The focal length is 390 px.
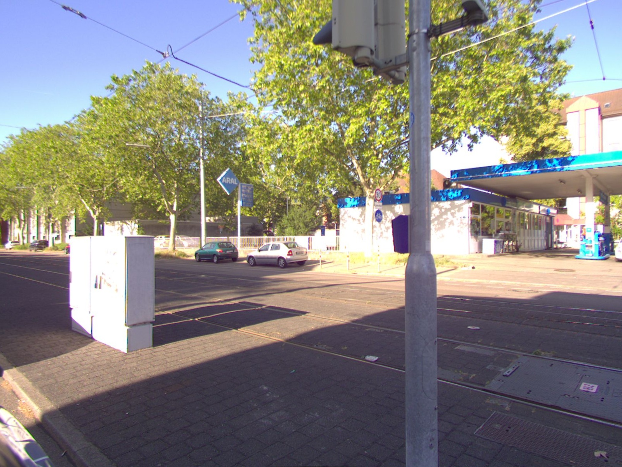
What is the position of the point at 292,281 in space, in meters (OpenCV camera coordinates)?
(-0.60, 1.52, 12.71)

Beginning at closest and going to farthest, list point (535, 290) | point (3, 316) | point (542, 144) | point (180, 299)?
point (3, 316) < point (180, 299) < point (535, 290) < point (542, 144)

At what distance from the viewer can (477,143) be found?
18703mm

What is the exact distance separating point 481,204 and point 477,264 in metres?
6.94

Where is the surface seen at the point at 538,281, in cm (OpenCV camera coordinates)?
(792, 163, 1341)

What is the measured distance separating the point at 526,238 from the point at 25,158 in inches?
2233

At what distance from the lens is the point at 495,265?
18406 mm

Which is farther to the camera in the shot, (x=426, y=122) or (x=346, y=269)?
(x=346, y=269)

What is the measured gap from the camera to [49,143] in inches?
1555

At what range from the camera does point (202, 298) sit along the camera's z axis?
30.2ft

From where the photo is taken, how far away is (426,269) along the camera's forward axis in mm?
17997

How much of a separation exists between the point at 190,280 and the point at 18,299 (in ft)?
16.2

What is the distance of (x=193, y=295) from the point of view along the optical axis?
31.6 ft

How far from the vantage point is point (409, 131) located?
73.4 inches

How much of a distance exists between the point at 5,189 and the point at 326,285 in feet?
222

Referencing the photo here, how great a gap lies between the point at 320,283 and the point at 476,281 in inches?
251

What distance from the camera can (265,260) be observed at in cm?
2220

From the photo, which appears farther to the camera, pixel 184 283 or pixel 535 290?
pixel 184 283

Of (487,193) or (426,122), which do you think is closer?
(426,122)

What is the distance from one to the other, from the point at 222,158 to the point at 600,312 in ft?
103

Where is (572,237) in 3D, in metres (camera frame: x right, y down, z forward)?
(32.28, 0.46, 47.38)

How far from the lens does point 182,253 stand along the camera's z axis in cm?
3167

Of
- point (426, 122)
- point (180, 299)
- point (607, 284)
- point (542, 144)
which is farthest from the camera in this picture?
point (542, 144)
